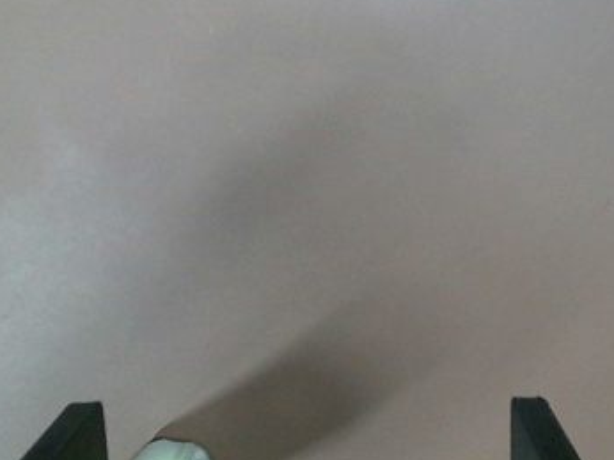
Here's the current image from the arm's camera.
Could you check which is nearer to the camera, pixel (455, 48) or pixel (279, 336)? Answer in JSON.
Answer: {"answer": "pixel (455, 48)"}
Could you check which is nearer to the camera, pixel (396, 430) or pixel (299, 153)? Answer in JSON.
Answer: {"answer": "pixel (299, 153)"}
depth of pixel (55, 105)
(Unit: inches) Roughly is fine. Answer in JSON.
Answer: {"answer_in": 18}
What is the depth value of pixel (554, 393)? (Unit: inches) Roughly is fine. Answer in JSON.
Answer: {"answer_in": 20}
Find the distance between pixel (426, 411) and the camera. (Unit: inches) Roughly is fine. Answer in JSON.
Answer: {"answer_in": 21}
Based on this photo, what's the distance between pixel (55, 105) and pixel (299, 153)? (Unit: inches) Roughly is fine. Answer in JSON.
Answer: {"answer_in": 6}
What is the distance between pixel (279, 336) and pixel (396, 430), measured point to point? (Unit: inches) Roughly is fine. Answer in JSON.
Answer: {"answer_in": 5}
